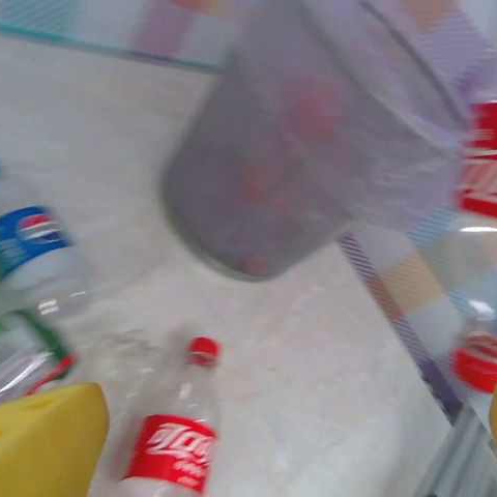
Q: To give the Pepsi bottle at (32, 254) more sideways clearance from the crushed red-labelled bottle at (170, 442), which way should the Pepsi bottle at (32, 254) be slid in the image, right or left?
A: left
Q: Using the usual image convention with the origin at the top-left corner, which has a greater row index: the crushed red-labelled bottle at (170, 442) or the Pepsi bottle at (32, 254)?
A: the crushed red-labelled bottle
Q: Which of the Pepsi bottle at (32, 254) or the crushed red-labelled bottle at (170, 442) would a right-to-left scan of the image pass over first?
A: the crushed red-labelled bottle
